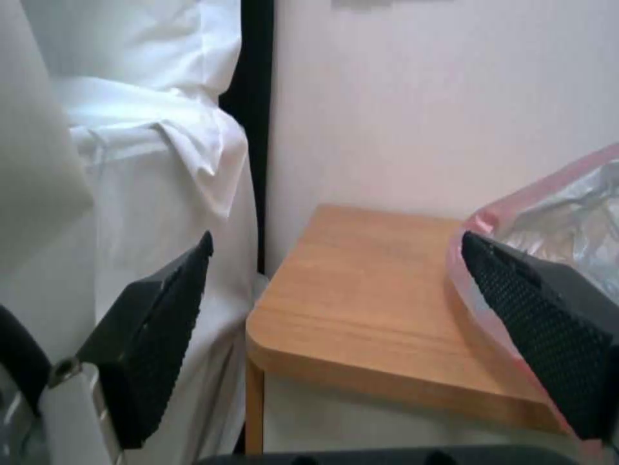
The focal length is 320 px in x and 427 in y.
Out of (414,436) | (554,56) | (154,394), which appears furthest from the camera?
(554,56)

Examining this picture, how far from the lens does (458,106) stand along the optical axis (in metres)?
0.483

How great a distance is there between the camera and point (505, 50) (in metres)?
0.459

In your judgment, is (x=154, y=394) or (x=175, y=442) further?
(x=175, y=442)

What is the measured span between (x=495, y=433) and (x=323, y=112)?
1.347 ft

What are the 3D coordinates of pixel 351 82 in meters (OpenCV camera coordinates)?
(0.067, -0.180, 0.499)

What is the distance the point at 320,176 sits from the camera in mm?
537

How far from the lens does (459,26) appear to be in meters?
0.461

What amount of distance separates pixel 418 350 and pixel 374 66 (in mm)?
378

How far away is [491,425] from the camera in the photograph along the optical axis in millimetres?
194

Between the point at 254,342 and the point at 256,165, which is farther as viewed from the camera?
the point at 256,165

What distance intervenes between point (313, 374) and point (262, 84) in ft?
1.186

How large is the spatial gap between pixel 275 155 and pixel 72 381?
1.608ft

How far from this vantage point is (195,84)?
0.319m

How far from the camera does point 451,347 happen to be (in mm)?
214

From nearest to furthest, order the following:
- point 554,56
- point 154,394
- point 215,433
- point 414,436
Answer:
point 154,394
point 414,436
point 215,433
point 554,56

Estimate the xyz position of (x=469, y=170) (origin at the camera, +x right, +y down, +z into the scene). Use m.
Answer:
(0.256, -0.076, 0.500)

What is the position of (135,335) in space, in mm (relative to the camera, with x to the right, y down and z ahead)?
(-42, 18, 75)

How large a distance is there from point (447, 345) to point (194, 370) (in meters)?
0.200

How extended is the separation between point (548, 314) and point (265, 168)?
19.39 inches

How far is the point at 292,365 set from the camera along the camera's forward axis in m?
0.200

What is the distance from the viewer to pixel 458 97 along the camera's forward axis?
0.481m

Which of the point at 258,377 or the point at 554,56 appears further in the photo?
the point at 554,56
